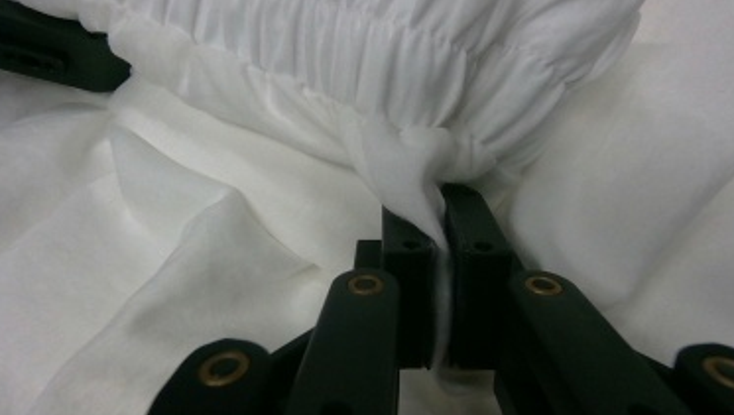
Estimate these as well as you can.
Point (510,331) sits 7.2 centimetres from the camera.
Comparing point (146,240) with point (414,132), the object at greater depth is point (146,240).
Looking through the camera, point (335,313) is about 6.5 centimetres away.
